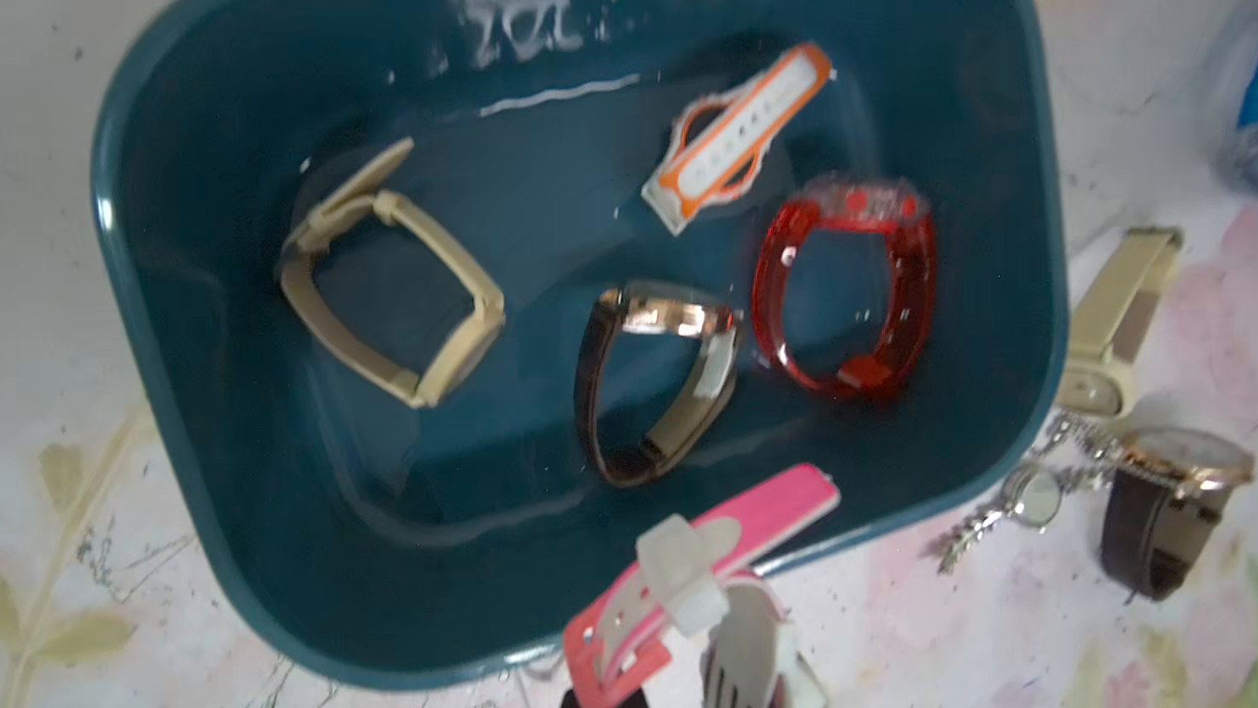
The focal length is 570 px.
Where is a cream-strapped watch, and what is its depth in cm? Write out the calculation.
Pixel: (355, 201)
Edges: (329, 195), (471, 370)
Apparent size = sqrt((471 - 329)**2 + (370 - 195)**2) = 225 px
Real size ~ 6.3 cm
Distance = focal length * real size / apparent size = 570 * 6.3 / 225 = 16.0 cm
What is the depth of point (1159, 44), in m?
0.242
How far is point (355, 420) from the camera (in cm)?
19.6
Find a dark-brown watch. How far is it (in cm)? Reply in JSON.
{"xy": [1179, 472], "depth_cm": 23.4}
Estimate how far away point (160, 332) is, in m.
0.128
